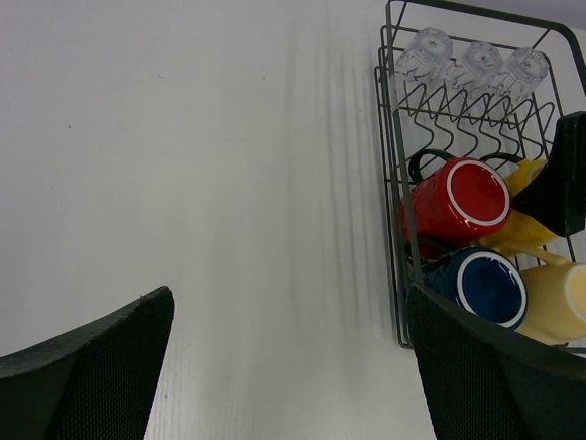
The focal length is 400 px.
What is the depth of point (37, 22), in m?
0.470
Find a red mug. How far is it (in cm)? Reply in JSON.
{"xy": [461, 204], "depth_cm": 37.2}
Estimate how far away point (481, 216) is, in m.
0.372
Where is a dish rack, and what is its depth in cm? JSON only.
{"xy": [421, 115], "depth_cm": 53.3}
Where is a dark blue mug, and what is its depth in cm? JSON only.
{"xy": [477, 278], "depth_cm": 35.4}
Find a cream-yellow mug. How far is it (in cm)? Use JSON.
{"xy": [566, 292], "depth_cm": 34.5}
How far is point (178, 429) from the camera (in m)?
0.364
